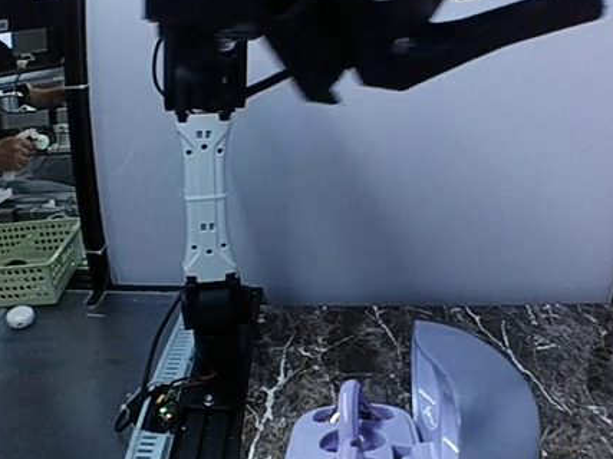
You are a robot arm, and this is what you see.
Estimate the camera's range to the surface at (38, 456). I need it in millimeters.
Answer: 472
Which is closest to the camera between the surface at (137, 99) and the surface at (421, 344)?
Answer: surface at (421, 344)
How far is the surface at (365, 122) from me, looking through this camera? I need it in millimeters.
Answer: 750
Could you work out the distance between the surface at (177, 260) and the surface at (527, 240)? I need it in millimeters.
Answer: 626
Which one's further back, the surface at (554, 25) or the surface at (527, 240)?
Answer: surface at (527, 240)
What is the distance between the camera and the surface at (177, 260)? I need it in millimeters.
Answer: 843
